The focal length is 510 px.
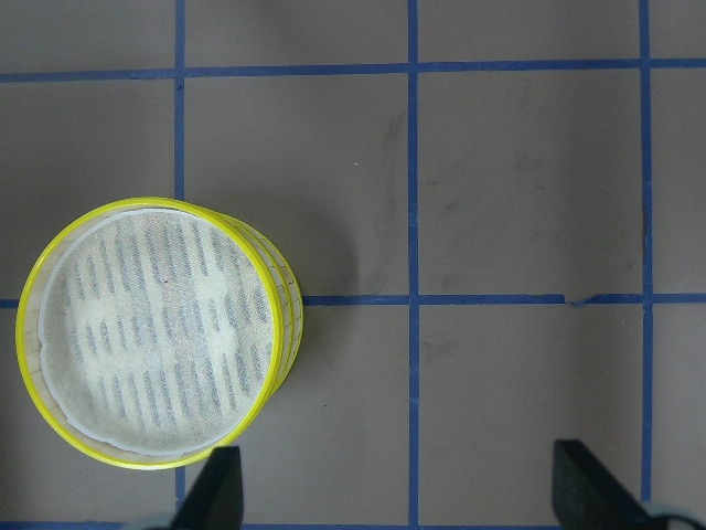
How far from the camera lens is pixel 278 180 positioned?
0.530 m

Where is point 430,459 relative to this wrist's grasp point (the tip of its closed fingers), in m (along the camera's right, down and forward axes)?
(0.063, 0.145, 0.368)

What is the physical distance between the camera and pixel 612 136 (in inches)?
20.43

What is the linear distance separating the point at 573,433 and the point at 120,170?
1.781ft

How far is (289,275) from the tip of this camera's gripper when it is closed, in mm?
354

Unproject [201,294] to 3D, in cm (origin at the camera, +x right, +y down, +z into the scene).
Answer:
(-13.8, 2.8, 44.6)

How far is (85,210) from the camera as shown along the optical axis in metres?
0.536

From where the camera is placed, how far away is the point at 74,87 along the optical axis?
21.09 inches

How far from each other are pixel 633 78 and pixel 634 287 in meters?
0.213

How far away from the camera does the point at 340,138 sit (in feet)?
1.731

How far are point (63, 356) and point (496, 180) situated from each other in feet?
1.450

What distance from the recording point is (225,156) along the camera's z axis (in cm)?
53.1

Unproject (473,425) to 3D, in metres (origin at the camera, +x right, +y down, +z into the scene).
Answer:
(0.118, 0.169, 0.525)

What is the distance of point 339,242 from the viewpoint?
0.528 metres

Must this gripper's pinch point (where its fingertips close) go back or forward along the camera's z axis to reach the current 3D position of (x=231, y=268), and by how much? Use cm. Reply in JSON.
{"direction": "forward", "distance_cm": 28.4}

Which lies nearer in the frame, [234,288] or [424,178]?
[234,288]

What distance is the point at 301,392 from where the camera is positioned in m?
0.531

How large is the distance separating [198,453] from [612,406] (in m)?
0.406

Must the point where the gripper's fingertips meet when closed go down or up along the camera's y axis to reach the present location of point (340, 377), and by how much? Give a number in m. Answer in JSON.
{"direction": "down", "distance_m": 0.060}

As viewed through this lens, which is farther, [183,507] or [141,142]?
[141,142]

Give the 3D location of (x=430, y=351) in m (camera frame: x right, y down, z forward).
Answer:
(0.074, 0.093, 0.526)

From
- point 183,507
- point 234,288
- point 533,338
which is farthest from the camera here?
point 533,338

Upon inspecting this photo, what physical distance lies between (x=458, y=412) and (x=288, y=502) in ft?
0.659

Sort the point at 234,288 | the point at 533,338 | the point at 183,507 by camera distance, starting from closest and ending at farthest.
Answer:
the point at 183,507 → the point at 234,288 → the point at 533,338

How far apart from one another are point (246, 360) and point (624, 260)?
387 millimetres

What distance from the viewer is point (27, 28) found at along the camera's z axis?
53.7 centimetres

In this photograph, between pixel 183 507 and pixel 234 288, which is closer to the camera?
pixel 183 507
